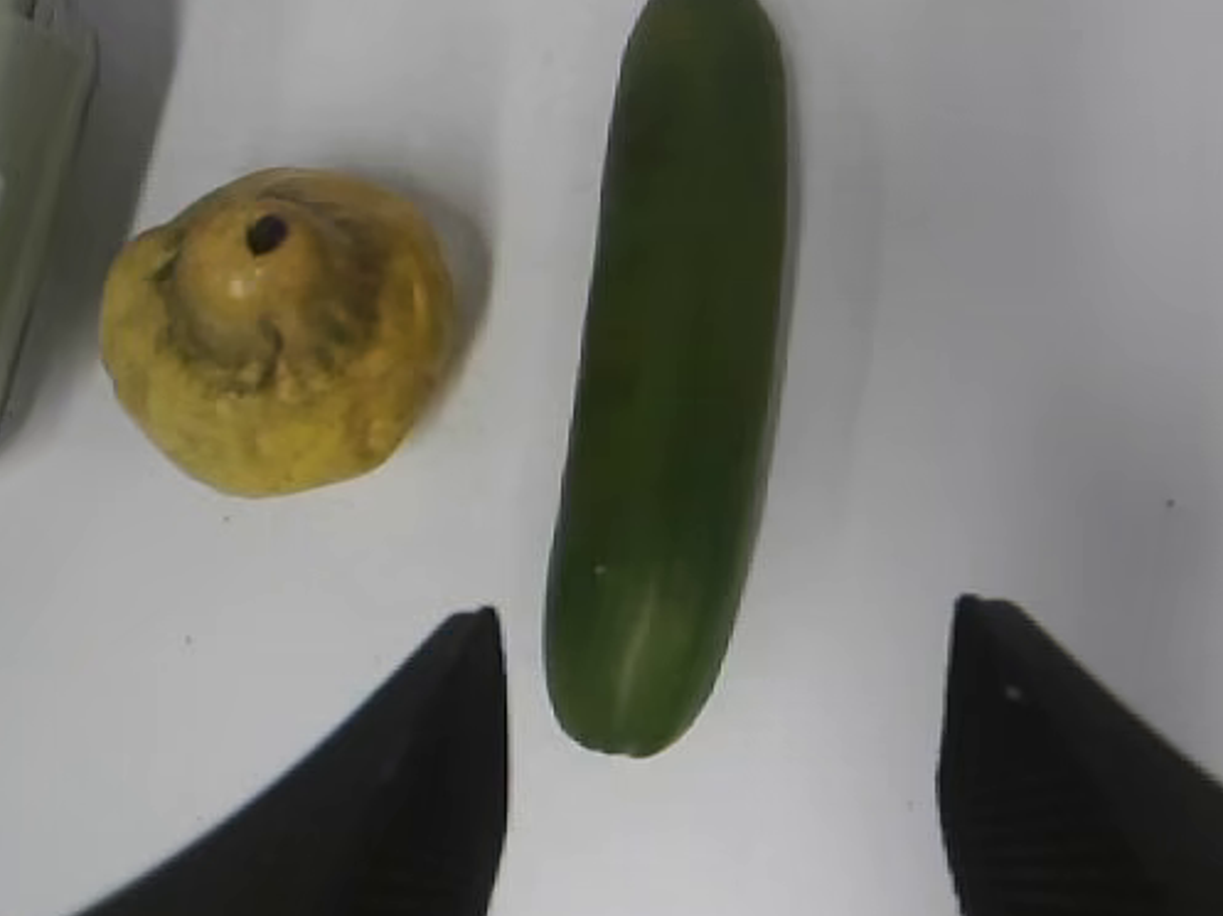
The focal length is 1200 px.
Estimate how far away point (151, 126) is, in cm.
30.8
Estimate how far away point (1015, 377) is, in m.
0.285
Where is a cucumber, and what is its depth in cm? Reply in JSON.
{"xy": [673, 355], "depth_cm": 25.1}
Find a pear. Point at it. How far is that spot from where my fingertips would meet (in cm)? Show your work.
Where the fingertips would meet: pixel (722, 686), depth: about 12.1 cm
Pear: pixel (271, 331), depth: about 22.4 cm
Ahead = object depth - fingertip depth = 22.4 - 12.1 = 10.3 cm
Right of the fingertips: about -8.4 cm
Down from the fingertips: about -4.4 cm
Straight-line distance = sqrt(ahead^2 + right^2 + down^2) = sqrt(10.3^2 + (-8.4)^2 + (-4.4)^2) = 14.0 cm
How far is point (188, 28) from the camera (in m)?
0.310
